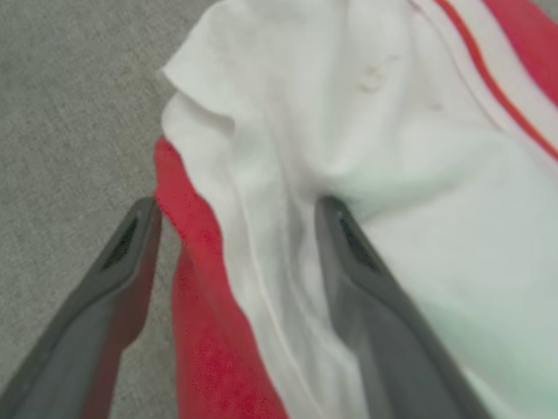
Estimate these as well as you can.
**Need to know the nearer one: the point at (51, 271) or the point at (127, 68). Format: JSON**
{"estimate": "point at (51, 271)"}

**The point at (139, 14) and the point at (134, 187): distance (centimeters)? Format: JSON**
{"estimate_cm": 8.0}

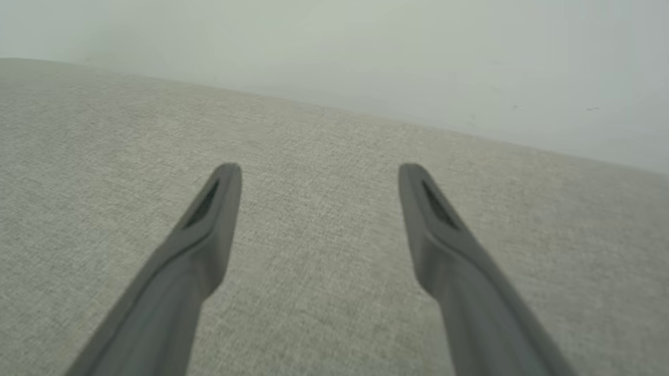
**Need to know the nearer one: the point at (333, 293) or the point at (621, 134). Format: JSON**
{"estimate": "point at (333, 293)"}

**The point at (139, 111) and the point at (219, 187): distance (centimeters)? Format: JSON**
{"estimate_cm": 25.5}

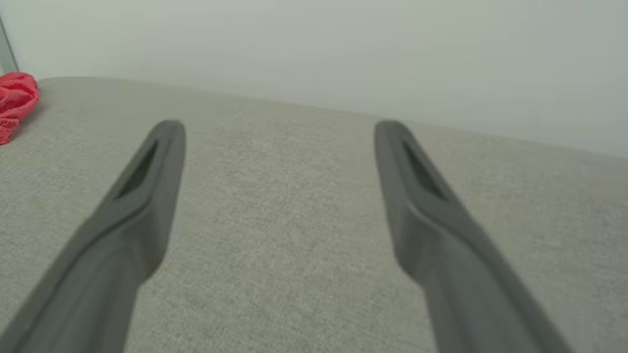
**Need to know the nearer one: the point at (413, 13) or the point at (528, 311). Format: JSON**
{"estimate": "point at (528, 311)"}

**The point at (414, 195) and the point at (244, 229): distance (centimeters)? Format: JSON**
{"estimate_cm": 23.9}

